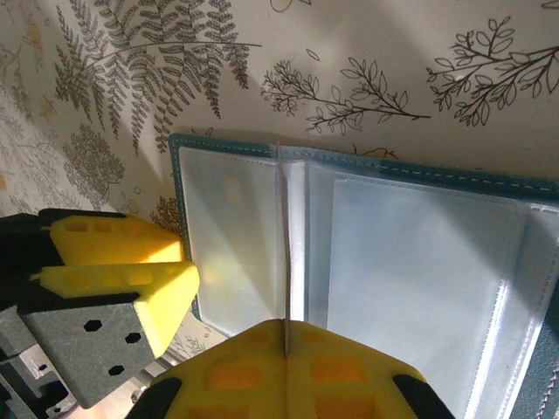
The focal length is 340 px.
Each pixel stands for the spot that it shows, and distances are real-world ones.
Euclidean distance pixel (210,19) to pixel (233,148) ... 5.0 centimeters
pixel (410,342) range from camera ... 11.4 centimeters
pixel (328,325) depth (from camera) ... 13.1 centimeters
pixel (233,148) depth from viewpoint ... 13.3 centimeters
pixel (433,252) depth (from camera) ... 9.9 centimeters
distance camera to pixel (502,92) ... 8.5 centimeters
